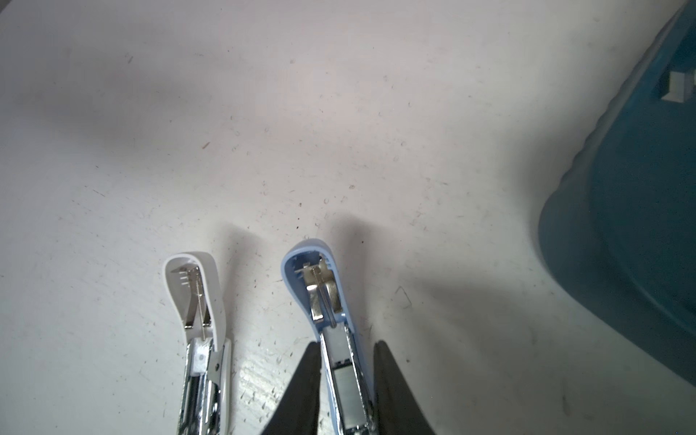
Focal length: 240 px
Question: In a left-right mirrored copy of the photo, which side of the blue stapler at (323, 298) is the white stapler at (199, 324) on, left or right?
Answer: right

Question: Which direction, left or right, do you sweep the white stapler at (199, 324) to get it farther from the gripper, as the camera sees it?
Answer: left

